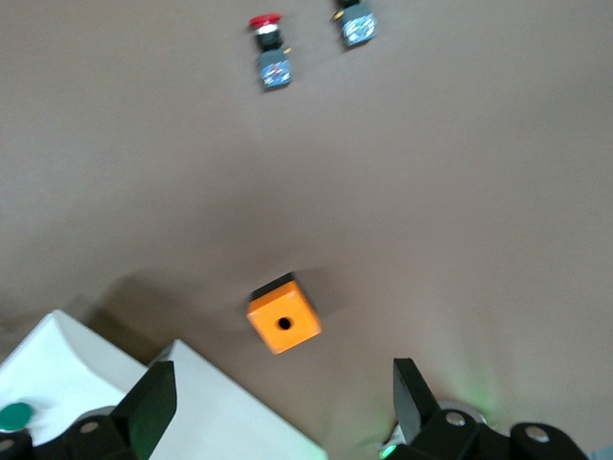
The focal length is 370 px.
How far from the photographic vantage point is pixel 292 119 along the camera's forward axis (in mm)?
486

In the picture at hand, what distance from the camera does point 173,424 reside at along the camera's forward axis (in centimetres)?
44.9

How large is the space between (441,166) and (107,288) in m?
0.517

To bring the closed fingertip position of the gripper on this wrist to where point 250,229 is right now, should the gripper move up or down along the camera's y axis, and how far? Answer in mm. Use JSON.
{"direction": "up", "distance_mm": 63}

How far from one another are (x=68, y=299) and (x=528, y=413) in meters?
0.824

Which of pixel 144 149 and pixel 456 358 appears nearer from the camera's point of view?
pixel 144 149

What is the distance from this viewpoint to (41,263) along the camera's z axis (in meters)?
0.525

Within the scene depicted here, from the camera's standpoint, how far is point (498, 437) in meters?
0.103

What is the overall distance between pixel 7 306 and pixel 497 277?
2.461 ft

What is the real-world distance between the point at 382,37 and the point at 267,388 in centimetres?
56.1

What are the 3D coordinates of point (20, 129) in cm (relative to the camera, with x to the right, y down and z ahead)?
(-36.5, -12.9, 46.5)

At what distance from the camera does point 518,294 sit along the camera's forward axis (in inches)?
23.79

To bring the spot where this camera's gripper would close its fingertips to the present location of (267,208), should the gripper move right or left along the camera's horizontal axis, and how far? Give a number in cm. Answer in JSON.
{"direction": "left", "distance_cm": 4.7}

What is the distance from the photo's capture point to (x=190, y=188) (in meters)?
0.506

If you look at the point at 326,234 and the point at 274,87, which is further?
the point at 326,234

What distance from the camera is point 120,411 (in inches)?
4.54

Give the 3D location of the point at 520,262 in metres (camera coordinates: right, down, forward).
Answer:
(0.336, 0.048, 0.584)

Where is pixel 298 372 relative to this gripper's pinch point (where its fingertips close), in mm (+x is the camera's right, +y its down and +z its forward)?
(-7, 177, 459)

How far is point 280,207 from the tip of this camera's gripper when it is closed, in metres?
0.374

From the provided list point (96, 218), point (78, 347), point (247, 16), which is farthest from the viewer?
point (96, 218)

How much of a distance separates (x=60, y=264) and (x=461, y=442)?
0.588m

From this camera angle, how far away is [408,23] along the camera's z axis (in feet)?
1.501

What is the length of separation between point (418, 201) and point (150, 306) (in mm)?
428

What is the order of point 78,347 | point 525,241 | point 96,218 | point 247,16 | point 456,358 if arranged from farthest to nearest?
point 456,358, point 525,241, point 96,218, point 78,347, point 247,16

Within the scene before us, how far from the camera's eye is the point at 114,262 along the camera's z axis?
0.533 meters

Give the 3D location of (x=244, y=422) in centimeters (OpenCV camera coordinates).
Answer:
(-9.7, 28.8, 55.6)

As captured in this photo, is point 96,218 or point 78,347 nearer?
point 78,347
